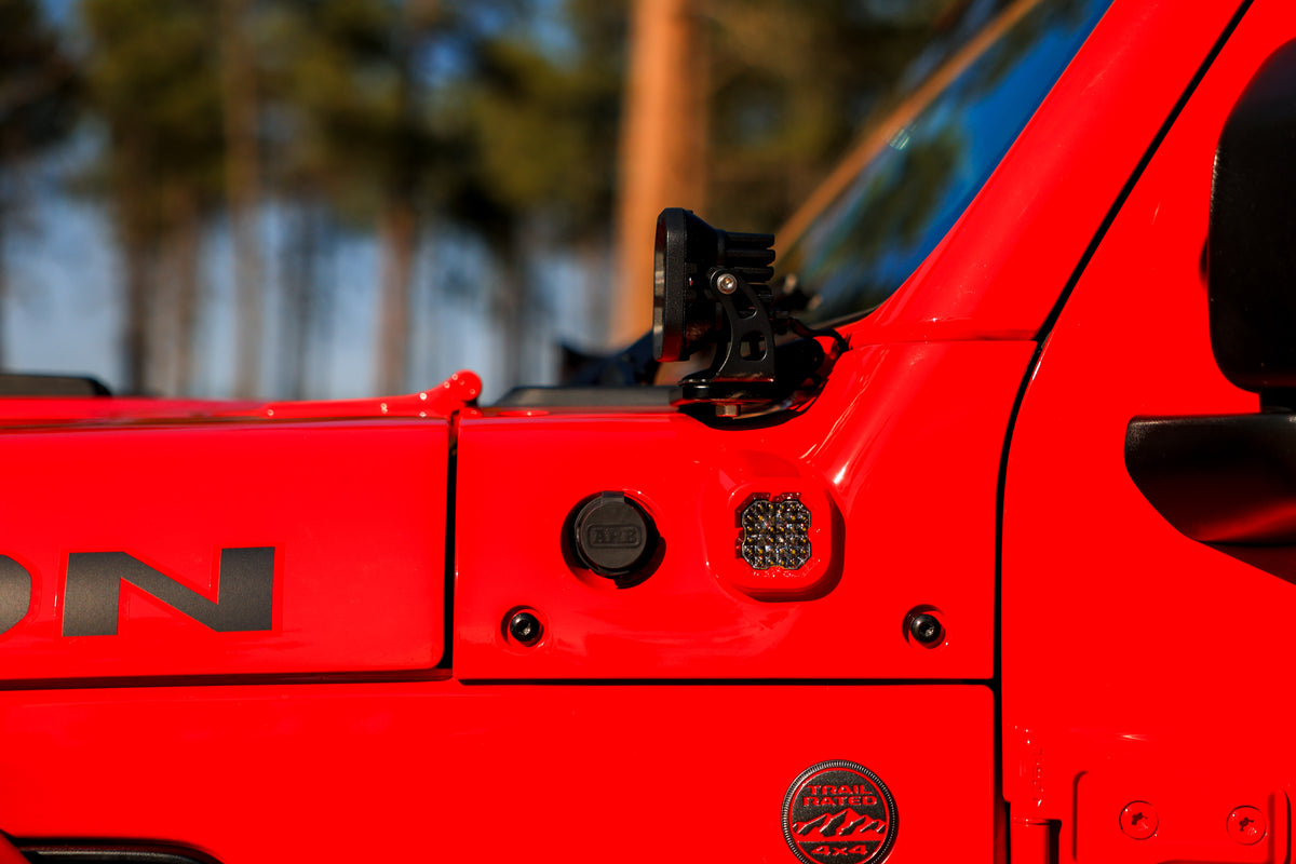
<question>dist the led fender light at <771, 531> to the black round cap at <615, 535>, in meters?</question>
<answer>A string stretched from the led fender light at <771, 531> to the black round cap at <615, 535> would measure 0.094 meters.</answer>
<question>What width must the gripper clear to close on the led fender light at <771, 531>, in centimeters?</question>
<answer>The led fender light at <771, 531> measures 8.6 centimeters across.</answer>
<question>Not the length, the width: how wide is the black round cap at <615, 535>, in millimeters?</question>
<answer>For the black round cap at <615, 535>, the width is 49 millimeters.</answer>
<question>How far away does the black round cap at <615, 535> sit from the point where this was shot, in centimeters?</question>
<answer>The black round cap at <615, 535> sits 95.4 centimeters from the camera.</answer>
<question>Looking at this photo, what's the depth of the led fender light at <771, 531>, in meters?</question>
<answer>The led fender light at <771, 531> is at a depth of 0.954 meters.</answer>
